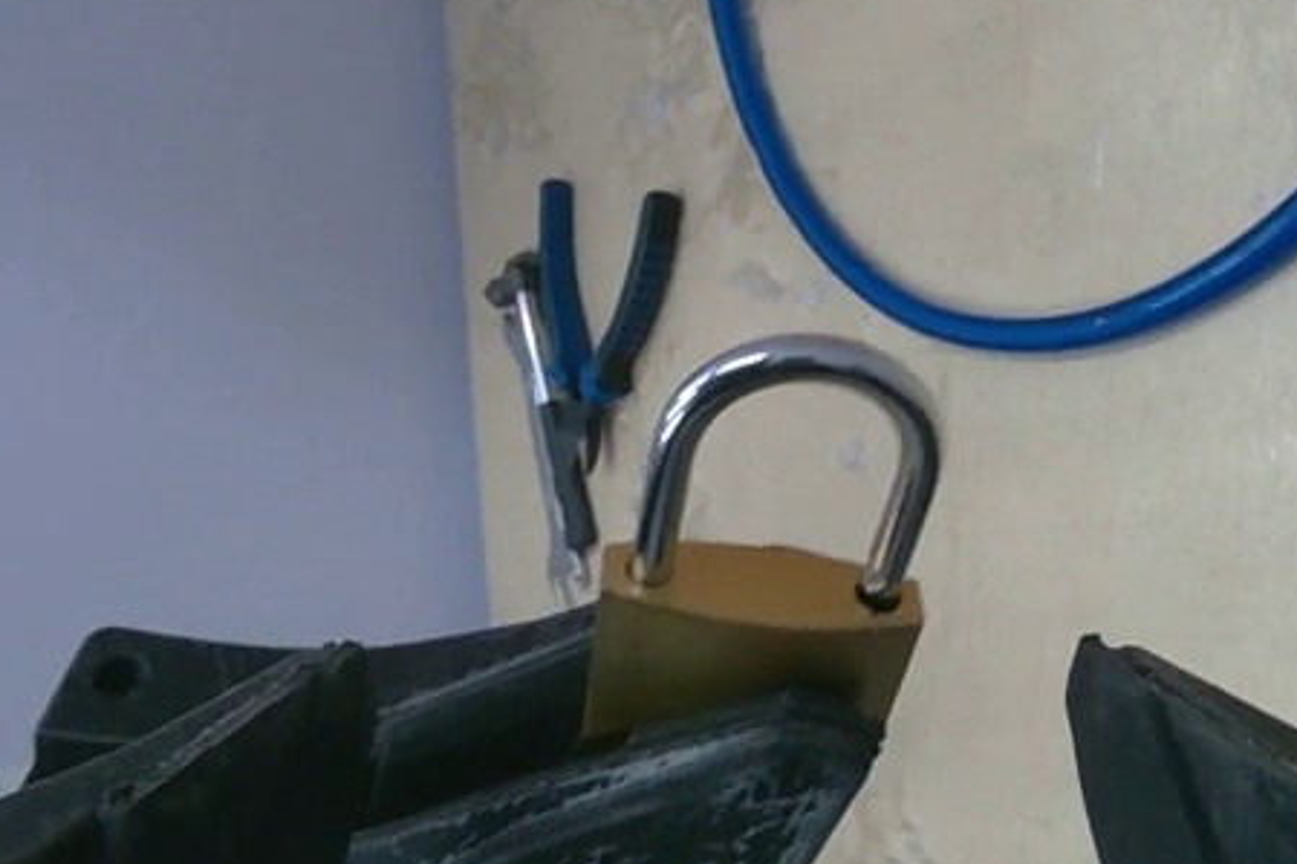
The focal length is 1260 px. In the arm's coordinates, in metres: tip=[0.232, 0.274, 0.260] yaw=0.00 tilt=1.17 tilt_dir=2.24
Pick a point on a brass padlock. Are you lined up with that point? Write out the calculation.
Brass padlock: pixel (738, 622)
Spot straight below the gripper: (722, 657)
Offset right in the picture ≈ 0.010 m
Offset up in the picture ≈ 0.006 m
Picture right, in the arm's axes = (cos(yaw), sin(yaw)) = (cos(0.00), sin(0.00)) = (1.000, 0.000)
Picture up, in the arm's axes = (-sin(yaw), cos(yaw)) = (0.000, 1.000)
Move = offset right * picture right + offset up * picture up = 0.010 * (1.000, 0.000) + 0.006 * (0.000, 1.000) = (0.010, 0.006) m
New position = tip + move = (0.232, 0.274) + (0.010, 0.006) = (0.242, 0.280) m
Distance to move = sqrt(0.010^2 + 0.006^2) = 0.012 m
Lined up (within 0.02 m)? 0.012 < 0.02, so yes
